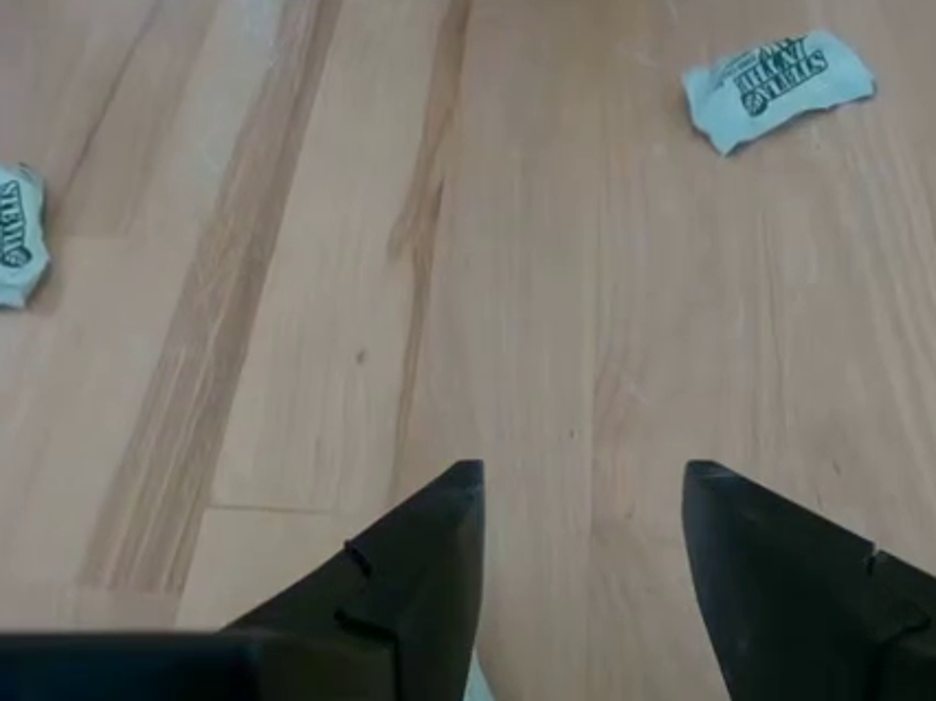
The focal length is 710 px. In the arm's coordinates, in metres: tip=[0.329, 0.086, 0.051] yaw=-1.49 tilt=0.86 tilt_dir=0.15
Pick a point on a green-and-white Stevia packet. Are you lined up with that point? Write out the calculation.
Green-and-white Stevia packet: at (800, 75)
Where the gripper would land, going straight down: (581, 571)
Gap right in the picture ≈ 0.072 m
Gap up in the picture ≈ 0.145 m
Picture right, in the arm's axes = (cos(yaw), sin(yaw)) = (cos(-1.49), sin(-1.49)) = (0.081, -0.997)
Picture up, in the arm's axes = (-sin(yaw), cos(yaw)) = (0.997, 0.081)
Move = gap right * picture right + gap up * picture up = 0.072 * (0.081, -0.997) + 0.145 * (0.997, 0.081) = (0.150, -0.060) m
New position = tip + move = (0.329, 0.086) + (0.150, -0.060) = (0.479, 0.026) m
Length of the move = sqrt(0.150^2 + (-0.060)^2) = 0.162 m
Lined up (within 0.02 m)? 0.162 >= 0.02, so no
